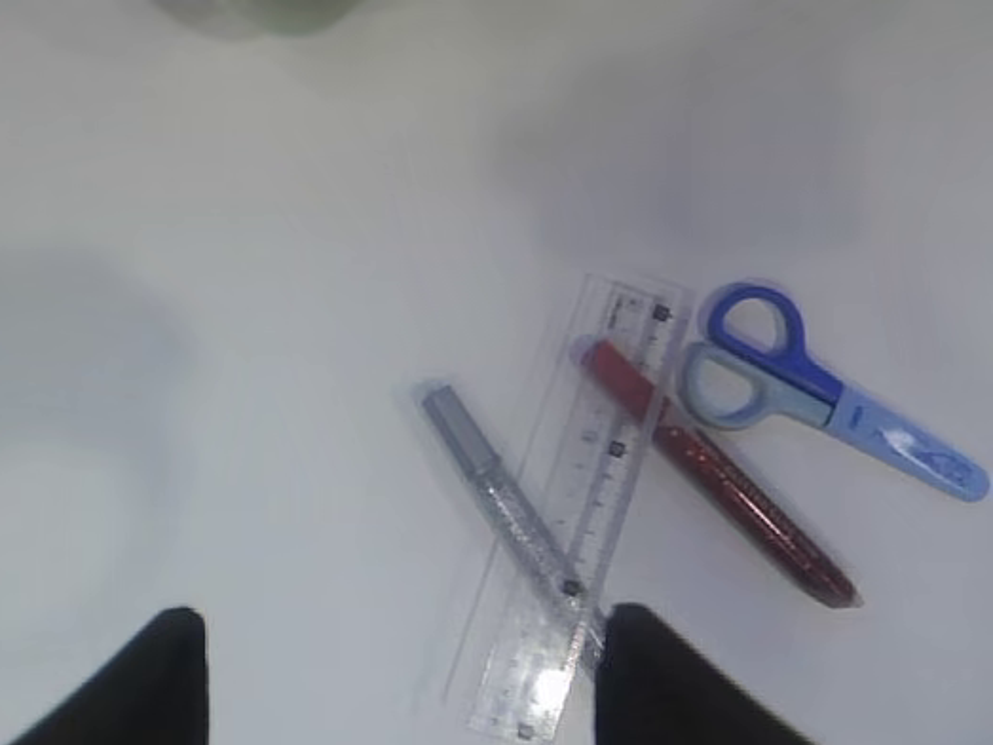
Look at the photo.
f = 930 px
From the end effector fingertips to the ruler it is 8.7 in.
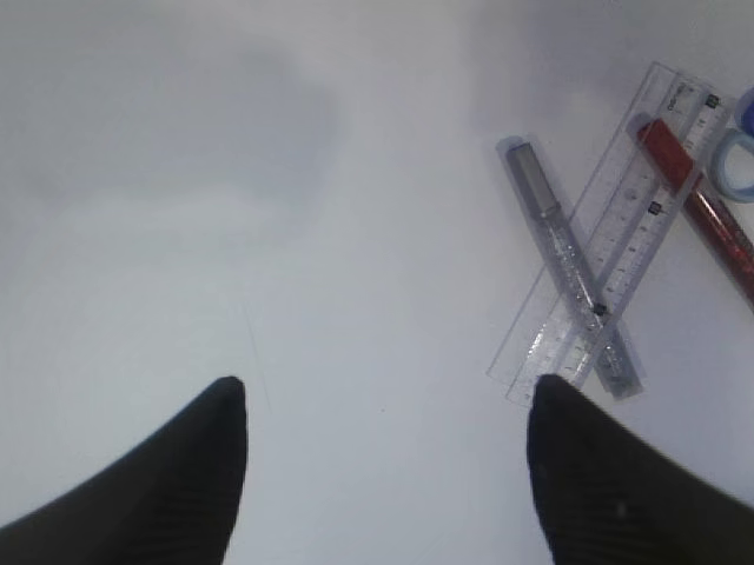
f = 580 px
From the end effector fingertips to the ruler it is 7.5 in.
